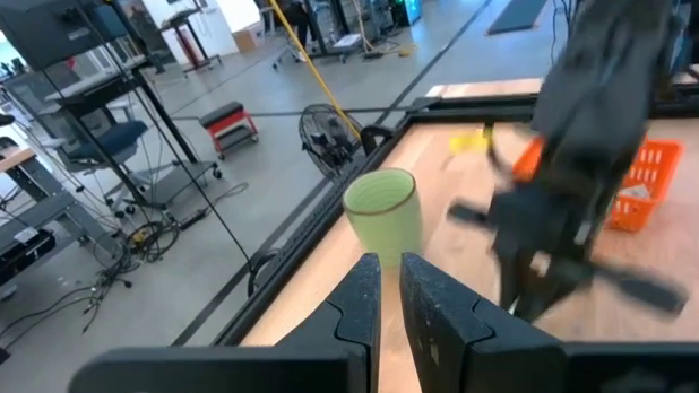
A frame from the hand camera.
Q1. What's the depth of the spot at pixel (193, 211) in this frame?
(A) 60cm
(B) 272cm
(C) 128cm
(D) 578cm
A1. B

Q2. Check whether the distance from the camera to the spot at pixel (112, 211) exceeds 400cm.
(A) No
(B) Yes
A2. A

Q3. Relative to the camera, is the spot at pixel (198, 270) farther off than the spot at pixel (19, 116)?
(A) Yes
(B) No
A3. B

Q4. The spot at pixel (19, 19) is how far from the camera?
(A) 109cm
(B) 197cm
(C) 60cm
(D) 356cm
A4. B

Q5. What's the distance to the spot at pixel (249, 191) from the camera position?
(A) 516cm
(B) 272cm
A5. B

